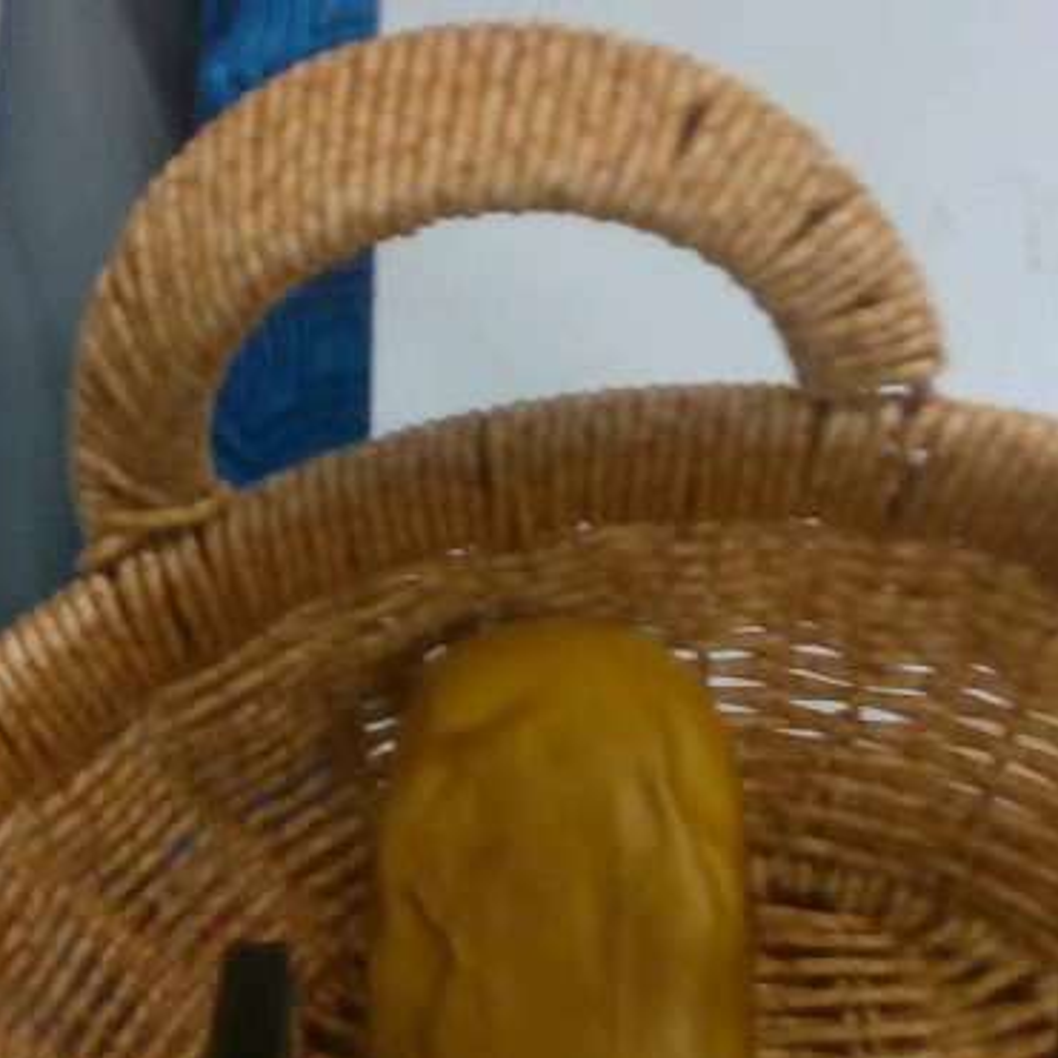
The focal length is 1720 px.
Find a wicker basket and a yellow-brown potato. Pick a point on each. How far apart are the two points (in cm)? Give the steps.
Wicker basket: at (990, 636), depth ≈ 22.5 cm
Yellow-brown potato: at (564, 942), depth ≈ 20.8 cm
Difference in the image plane ≈ 6.8 cm
Depth difference = 22.5 − 20.8 = 1.7 cm
Distance = √(difference in the image plane² + depth difference²) = √(6.8² + 1.7²) = 7.0 cm
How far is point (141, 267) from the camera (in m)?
0.196
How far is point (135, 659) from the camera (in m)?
0.228
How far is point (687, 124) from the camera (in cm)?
18.1
